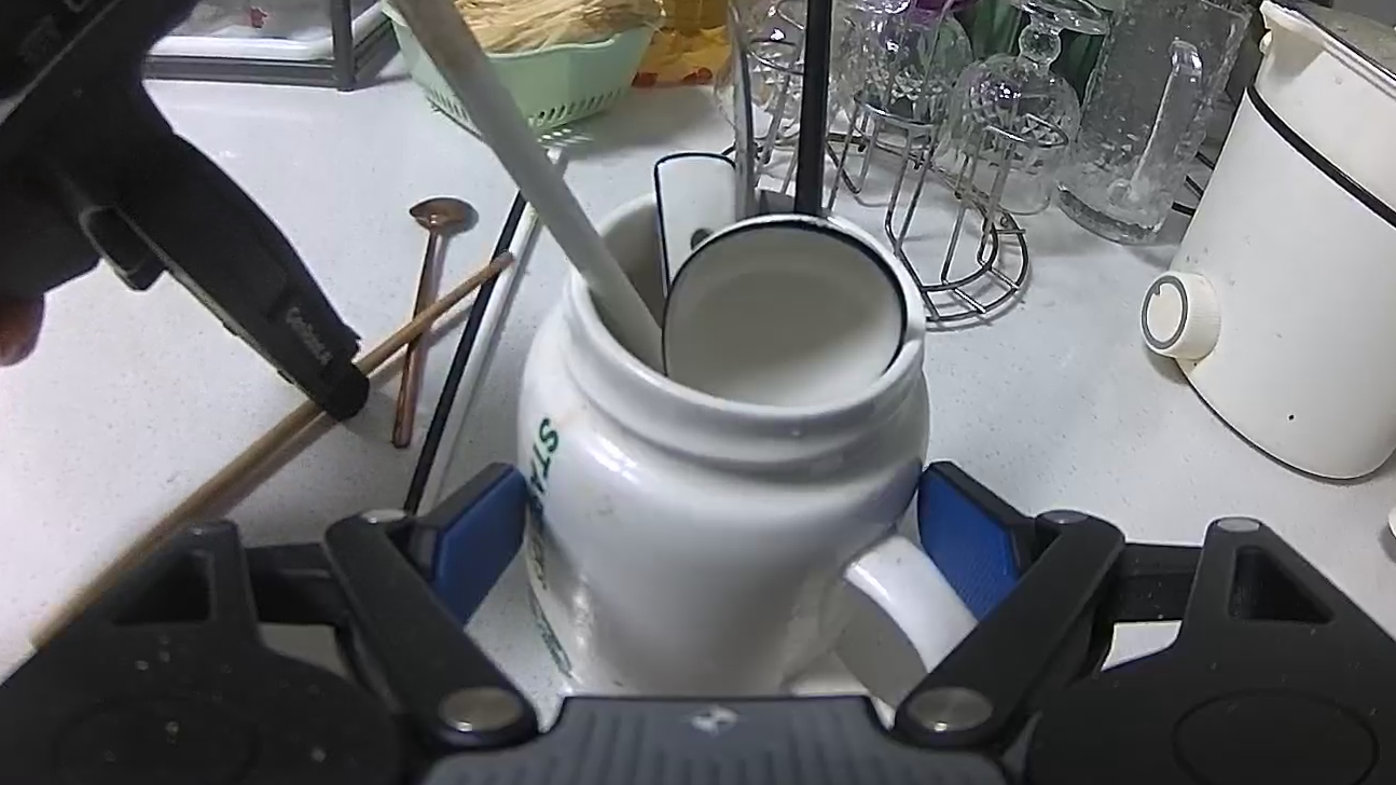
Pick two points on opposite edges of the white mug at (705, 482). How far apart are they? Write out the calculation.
Real size ~ 6.3 cm
Endpoints: (531, 490), (919, 474)
Apparent size = sqrt((919 - 531)**2 + (490 - 474)**2) = 388 px
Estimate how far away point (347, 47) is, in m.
0.439
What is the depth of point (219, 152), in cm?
38.4
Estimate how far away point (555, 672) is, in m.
0.184
